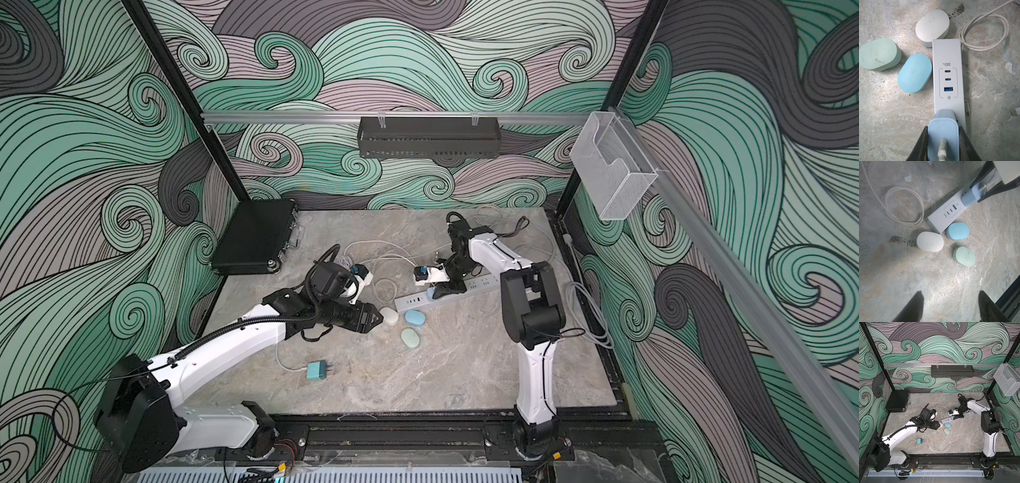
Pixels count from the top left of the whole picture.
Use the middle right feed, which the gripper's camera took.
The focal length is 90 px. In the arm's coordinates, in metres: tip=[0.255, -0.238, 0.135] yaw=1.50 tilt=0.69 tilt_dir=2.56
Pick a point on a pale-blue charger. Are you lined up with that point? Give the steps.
Pale-blue charger: at (970, 196)
Where the gripper would land if it went straight down: (929, 272)
Offset right in the image ≈ 0.074 m
Offset up in the image ≈ 0.158 m
Image right, in the arm's axes = (cos(yaw), sin(yaw)) = (cos(1.50), sin(1.50)) = (0.071, 0.997)
Image up, in the arm's axes = (-sin(yaw), cos(yaw)) = (-0.997, 0.071)
Move = offset right × image right + offset up × image up = 0.074 × (0.071, 0.997) + 0.158 × (-0.997, 0.071) = (-0.152, 0.085) m
New position = tip + move = (0.255, -0.238) + (-0.152, 0.085) = (0.103, -0.153) m
Distance to move = √((-0.152)² + 0.085²) = 0.174 m
Lined up (within 0.02 m)? 0.174 ≥ 0.02, so no
